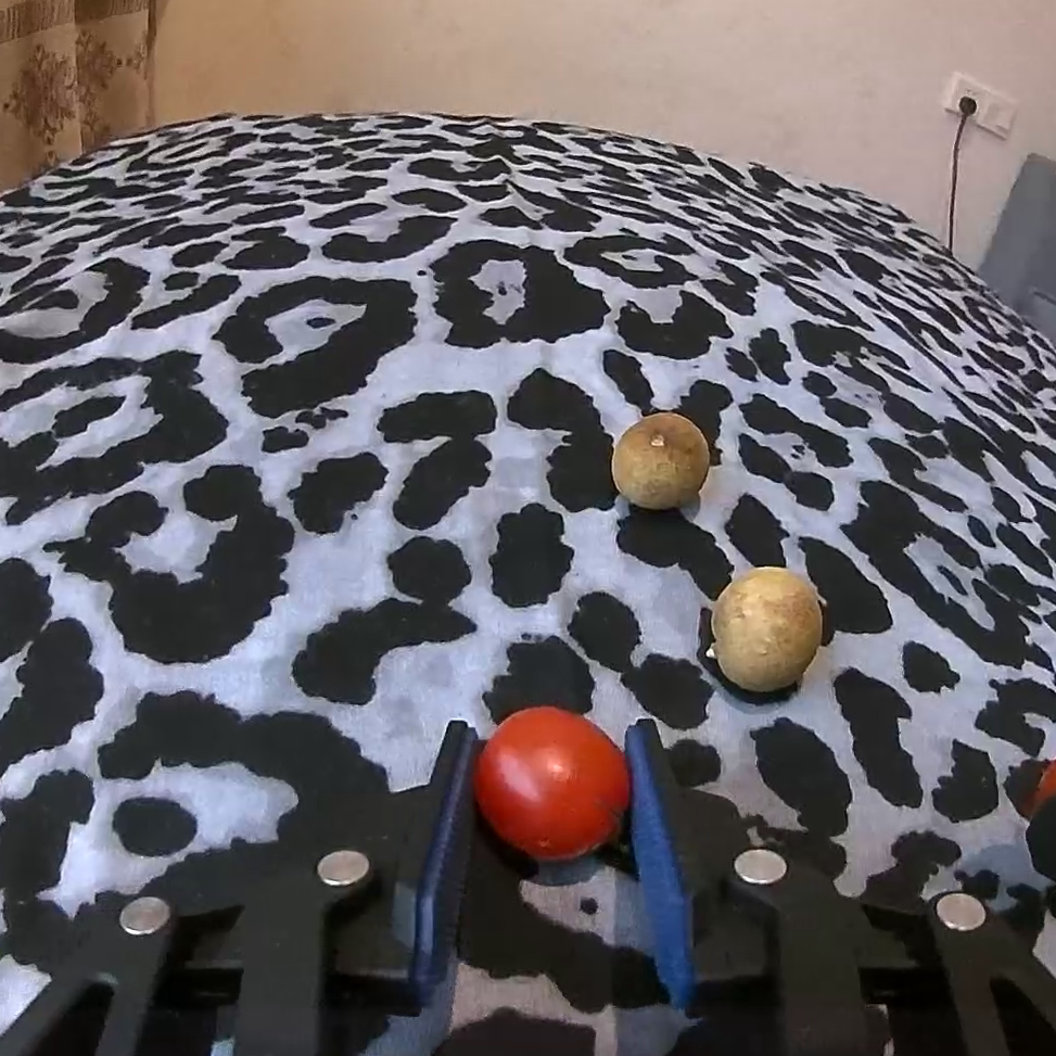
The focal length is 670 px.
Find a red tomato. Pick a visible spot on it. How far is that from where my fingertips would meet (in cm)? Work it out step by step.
Where the fingertips would meet: at (549, 744), depth: about 13.1 cm
Red tomato: at (548, 776), depth: about 10.8 cm
Ahead = object depth - fingertip depth = 10.8 - 13.1 = -2.3 cm
Right of the fingertips: about 0.0 cm
Down from the fingertips: about 0.0 cm
Total distance = sqrt(ahead^2 + right^2 + down^2) = sqrt((-2.3)^2 + 0.0^2 + 0.0^2) = 2.3 cm
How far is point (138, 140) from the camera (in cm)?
33.0
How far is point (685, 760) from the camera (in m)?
0.136
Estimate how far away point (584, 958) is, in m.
0.106
